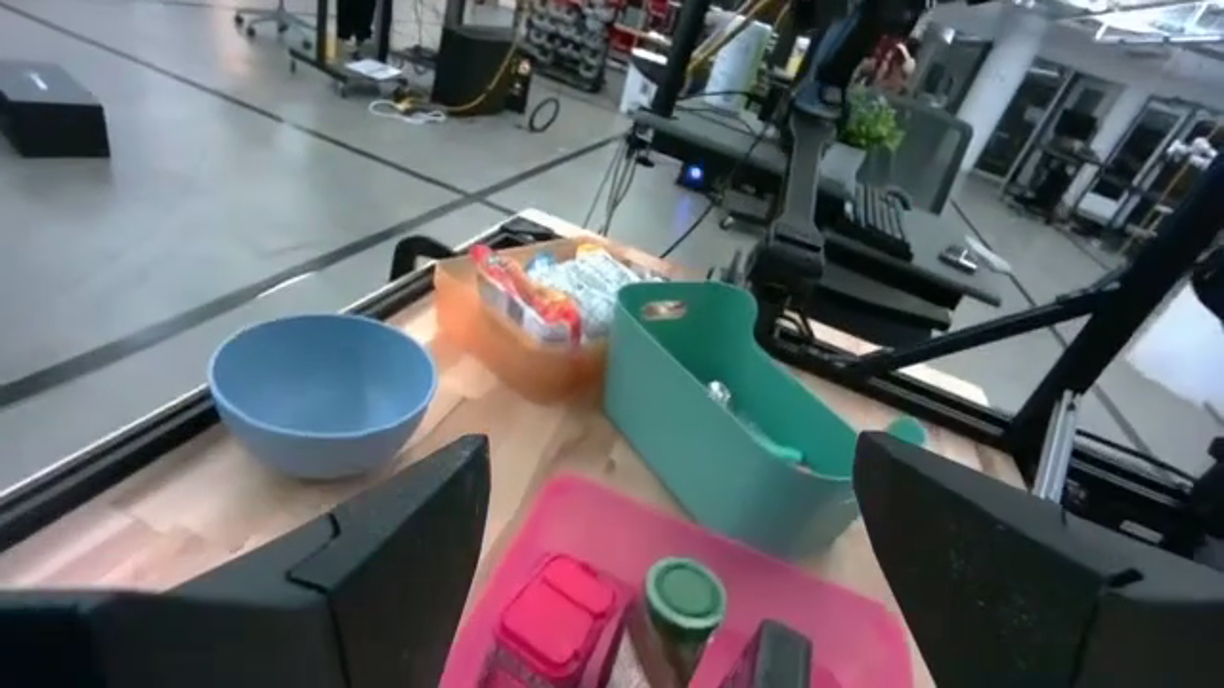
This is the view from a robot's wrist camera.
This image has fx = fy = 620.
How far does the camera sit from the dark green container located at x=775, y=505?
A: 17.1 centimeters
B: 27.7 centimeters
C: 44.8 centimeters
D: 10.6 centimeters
C
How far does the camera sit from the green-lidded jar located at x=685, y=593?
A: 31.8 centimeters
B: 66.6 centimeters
A
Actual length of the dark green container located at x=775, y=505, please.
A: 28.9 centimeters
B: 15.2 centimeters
A
